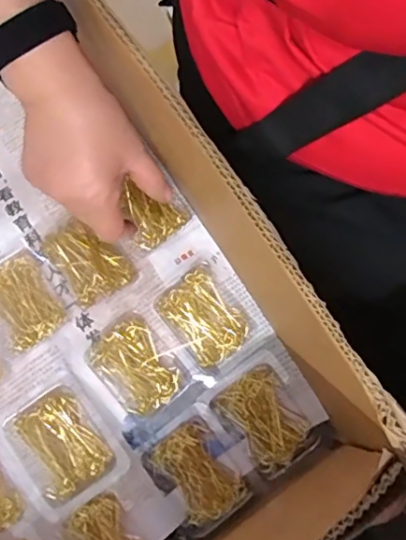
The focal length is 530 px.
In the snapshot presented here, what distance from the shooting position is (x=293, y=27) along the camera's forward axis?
312mm

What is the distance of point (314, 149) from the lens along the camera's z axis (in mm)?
353

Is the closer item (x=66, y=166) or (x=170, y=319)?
(x=66, y=166)

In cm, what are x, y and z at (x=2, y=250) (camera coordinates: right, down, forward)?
(-17.1, -1.7, 45.7)

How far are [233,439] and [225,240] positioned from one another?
164 mm

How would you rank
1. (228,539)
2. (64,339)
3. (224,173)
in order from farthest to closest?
1. (64,339)
2. (228,539)
3. (224,173)

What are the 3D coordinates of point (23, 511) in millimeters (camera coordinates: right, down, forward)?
(-133, 180, 412)

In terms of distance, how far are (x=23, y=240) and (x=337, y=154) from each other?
0.270 m

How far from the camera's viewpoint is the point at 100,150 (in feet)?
1.184

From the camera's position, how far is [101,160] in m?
0.361

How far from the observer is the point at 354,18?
21.7 centimetres

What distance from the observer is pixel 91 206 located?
36.9 centimetres

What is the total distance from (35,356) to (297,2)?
1.096 ft

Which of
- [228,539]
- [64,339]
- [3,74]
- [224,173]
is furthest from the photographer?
[64,339]

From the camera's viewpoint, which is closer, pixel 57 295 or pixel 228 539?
pixel 228 539

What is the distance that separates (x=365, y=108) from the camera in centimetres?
30.5

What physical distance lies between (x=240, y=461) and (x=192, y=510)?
0.053 meters

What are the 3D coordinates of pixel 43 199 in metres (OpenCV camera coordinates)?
(-0.139, -0.062, 0.464)

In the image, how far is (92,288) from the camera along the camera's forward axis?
425mm

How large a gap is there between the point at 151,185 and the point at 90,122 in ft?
0.237

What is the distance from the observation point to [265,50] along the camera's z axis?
33.7 cm

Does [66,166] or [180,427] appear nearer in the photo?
[66,166]

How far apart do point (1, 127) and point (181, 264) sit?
0.212 m
